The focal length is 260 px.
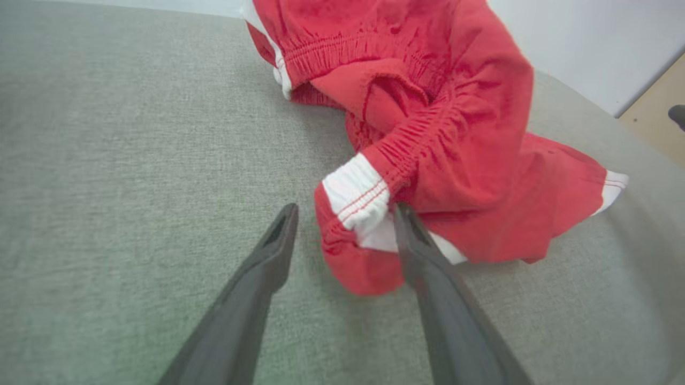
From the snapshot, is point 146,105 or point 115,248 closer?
point 115,248

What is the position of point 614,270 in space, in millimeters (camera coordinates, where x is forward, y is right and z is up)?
(181, 200, -48)

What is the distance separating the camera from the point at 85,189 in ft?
0.387

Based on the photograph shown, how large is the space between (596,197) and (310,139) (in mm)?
238

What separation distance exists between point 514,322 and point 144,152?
22.2cm

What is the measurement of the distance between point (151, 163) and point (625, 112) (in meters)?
1.612

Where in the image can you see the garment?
(455,133)

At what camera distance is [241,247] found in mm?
121

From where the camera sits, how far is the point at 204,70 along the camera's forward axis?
0.196 m

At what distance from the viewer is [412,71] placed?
15.3 cm

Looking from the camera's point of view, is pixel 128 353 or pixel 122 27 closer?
pixel 128 353

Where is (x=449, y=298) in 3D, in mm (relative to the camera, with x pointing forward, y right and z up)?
(69, 28, -25)

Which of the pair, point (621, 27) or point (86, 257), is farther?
point (621, 27)

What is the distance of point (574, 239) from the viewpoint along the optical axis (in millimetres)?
186

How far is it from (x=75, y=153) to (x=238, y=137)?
83 millimetres

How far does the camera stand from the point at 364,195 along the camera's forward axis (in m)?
0.102

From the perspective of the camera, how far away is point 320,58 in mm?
155

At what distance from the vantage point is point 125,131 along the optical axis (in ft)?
0.466
